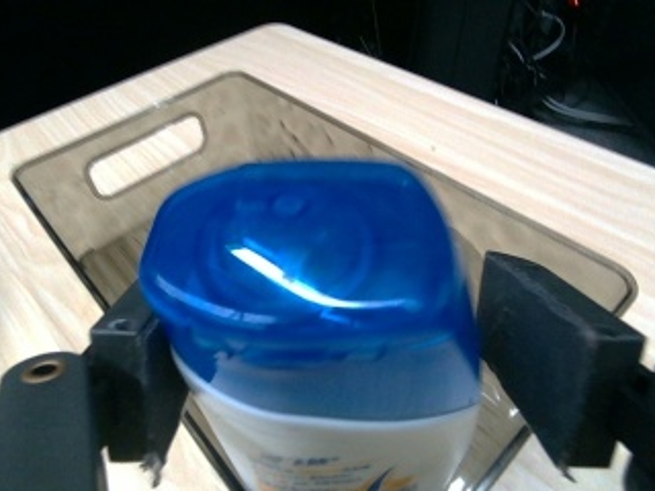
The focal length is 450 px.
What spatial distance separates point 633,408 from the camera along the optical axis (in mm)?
66

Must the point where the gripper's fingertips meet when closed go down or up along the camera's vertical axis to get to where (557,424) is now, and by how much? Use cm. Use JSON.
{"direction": "down", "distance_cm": 2.3}

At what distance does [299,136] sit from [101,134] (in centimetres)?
12.2

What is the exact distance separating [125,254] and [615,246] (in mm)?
312

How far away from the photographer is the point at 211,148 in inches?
12.60

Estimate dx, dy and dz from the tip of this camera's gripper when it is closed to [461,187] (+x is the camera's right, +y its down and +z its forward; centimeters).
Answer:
(6.1, -3.4, 10.2)

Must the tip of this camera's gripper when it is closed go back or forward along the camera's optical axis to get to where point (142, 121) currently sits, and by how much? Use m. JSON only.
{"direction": "forward", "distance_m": 0.158}

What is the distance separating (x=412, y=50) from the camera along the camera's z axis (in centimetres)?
130.4

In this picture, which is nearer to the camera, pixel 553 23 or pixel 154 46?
pixel 154 46

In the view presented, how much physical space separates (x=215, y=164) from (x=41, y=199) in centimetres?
12.3

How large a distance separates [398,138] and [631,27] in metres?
1.354

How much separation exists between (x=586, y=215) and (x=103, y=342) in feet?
1.041

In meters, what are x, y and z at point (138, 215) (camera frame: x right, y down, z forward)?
(-0.133, -0.021, 0.302)

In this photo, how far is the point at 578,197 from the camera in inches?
12.47

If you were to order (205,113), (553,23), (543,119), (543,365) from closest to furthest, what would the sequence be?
(543,365), (205,113), (553,23), (543,119)

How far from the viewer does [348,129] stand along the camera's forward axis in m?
0.253

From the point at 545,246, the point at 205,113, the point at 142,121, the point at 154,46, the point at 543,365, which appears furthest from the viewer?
the point at 154,46

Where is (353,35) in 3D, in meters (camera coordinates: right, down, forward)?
(0.071, -0.601, 1.279)

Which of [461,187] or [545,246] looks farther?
[461,187]

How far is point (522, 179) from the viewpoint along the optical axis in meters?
0.331

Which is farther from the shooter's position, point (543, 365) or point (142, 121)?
point (142, 121)

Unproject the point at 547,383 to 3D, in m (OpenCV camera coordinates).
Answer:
(0.037, 0.023, 0.077)

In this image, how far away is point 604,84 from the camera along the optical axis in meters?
1.445

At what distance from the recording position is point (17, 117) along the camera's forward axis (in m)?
0.697

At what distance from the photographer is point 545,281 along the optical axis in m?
0.084

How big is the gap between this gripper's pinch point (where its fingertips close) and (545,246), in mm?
121

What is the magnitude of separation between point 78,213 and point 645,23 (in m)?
1.533
